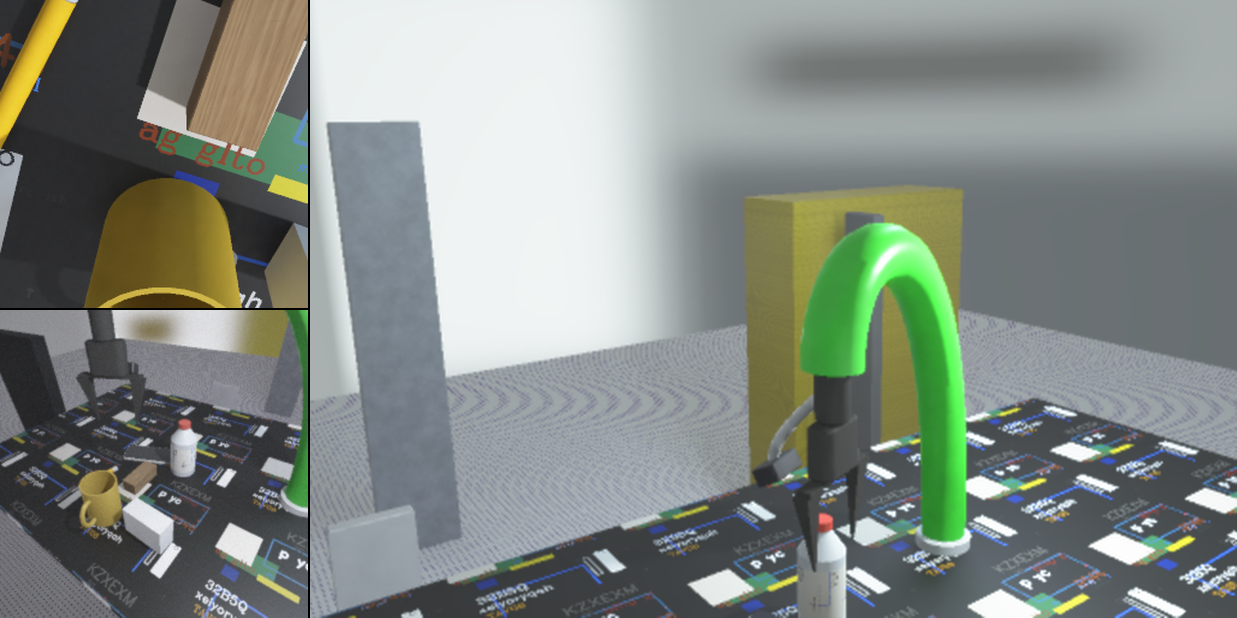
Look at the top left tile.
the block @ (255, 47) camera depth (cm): 23.5
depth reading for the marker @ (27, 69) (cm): 26.8
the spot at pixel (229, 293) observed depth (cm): 23.0
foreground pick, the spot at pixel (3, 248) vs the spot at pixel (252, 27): spot at pixel (252, 27)
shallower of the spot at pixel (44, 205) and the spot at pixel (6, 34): spot at pixel (6, 34)
